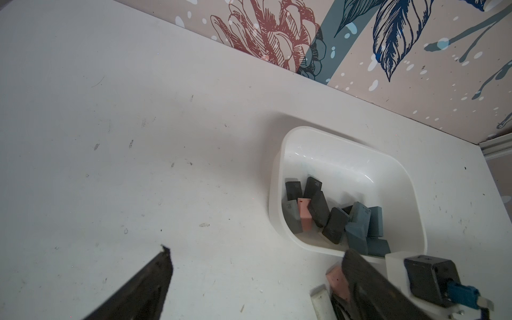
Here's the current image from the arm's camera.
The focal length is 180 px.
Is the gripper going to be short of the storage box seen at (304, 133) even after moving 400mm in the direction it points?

No.

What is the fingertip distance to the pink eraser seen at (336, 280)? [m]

0.239m.

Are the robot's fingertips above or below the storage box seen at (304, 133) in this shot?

Below.

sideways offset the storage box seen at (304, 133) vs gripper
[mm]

Right 79mm.

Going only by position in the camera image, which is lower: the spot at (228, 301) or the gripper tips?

The spot at (228, 301).

